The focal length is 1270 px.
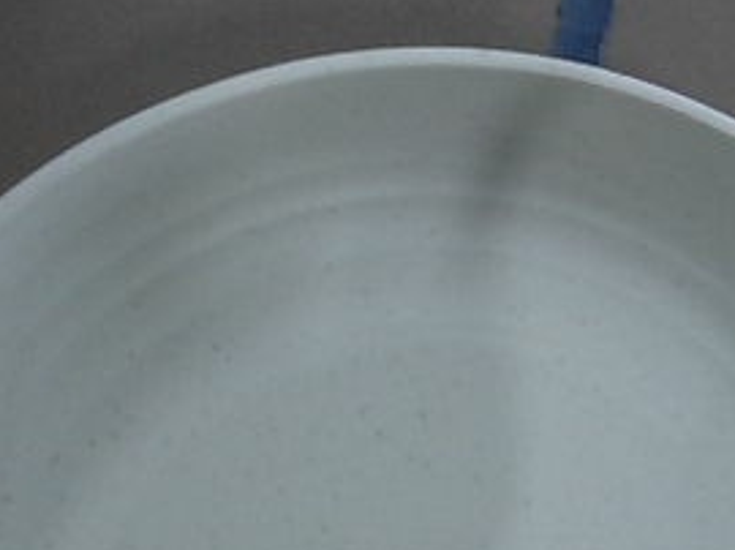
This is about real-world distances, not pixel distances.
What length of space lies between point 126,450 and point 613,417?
0.079 metres

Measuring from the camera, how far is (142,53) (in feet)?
0.698

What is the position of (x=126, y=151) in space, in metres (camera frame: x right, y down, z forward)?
(-0.035, -0.018, 0.185)

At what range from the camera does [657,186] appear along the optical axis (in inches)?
7.95

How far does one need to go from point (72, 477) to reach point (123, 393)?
0.049 ft

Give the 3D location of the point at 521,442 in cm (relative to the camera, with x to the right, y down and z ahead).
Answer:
(2.5, 2.7, 20.8)

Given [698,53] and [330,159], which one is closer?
[330,159]

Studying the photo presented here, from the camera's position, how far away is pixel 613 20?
22.0 cm

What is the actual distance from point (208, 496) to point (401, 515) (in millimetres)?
31

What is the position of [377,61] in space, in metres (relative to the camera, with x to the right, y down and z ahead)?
(0.001, -0.032, 0.188)

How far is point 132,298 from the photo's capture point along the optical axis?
0.198 metres

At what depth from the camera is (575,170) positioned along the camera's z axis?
202 millimetres

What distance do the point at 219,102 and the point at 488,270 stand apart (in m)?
0.054

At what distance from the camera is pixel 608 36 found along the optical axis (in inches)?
8.63

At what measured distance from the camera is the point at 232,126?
0.189 m

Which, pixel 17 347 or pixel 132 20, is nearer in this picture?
pixel 17 347

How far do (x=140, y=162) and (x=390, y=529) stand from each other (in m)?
0.071

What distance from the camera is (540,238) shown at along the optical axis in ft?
0.683

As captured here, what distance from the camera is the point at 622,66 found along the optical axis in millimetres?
219
